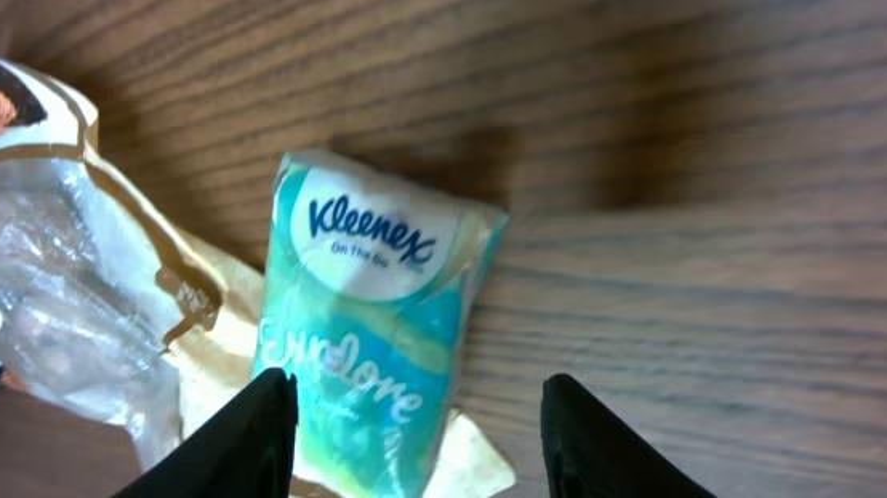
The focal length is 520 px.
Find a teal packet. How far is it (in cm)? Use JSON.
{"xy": [380, 244], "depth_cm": 10.9}
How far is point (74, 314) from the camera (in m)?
0.169
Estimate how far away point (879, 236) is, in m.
0.104
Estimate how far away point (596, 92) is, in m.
0.115
